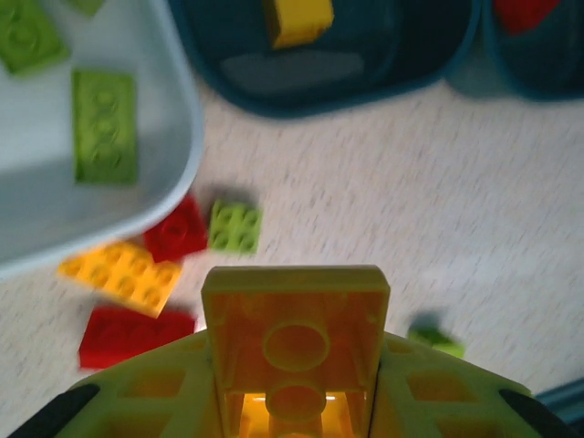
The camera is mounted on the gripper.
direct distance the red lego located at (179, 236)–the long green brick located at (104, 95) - 3.6 inches
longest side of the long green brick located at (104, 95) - 2.5 inches
